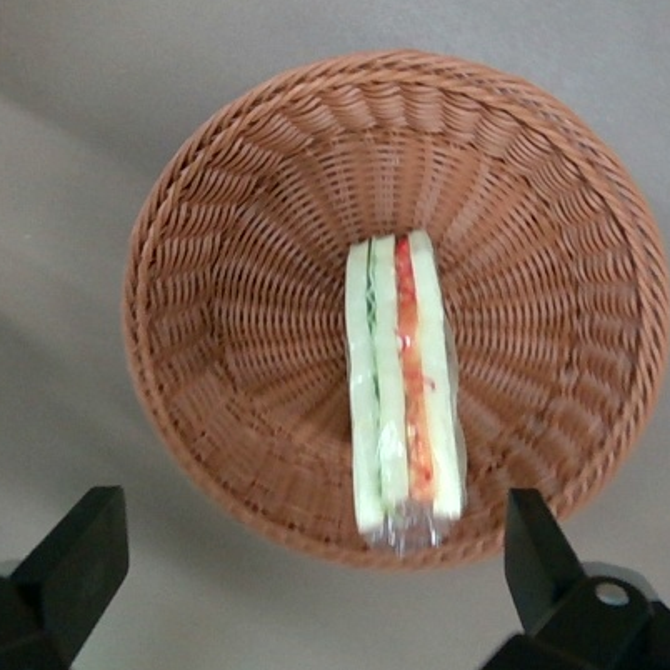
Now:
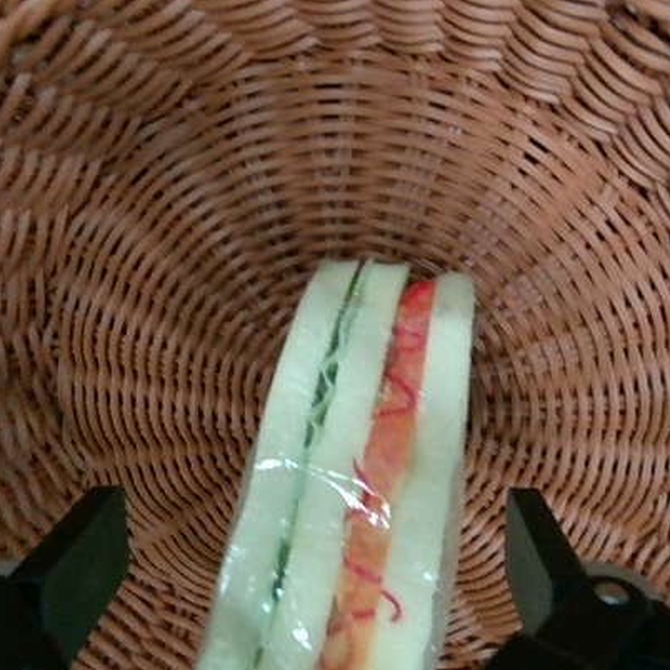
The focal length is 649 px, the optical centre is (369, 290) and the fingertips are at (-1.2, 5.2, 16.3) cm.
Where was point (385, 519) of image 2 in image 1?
[415, 349]
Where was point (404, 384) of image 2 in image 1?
[407, 289]
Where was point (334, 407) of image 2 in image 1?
[378, 309]
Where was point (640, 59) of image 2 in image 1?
[535, 144]
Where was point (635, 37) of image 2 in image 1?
[534, 136]
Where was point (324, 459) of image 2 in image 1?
[380, 334]
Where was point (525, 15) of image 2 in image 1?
[483, 120]
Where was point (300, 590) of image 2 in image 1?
[388, 391]
